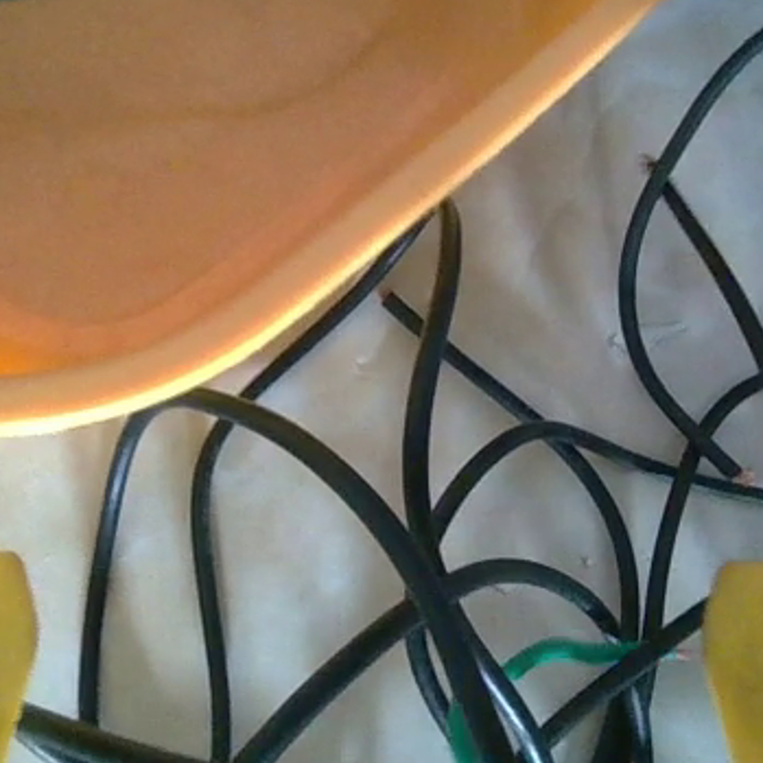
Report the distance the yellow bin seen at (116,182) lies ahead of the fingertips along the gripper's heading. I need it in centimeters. 8.2cm
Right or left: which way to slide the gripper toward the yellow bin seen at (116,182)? Left
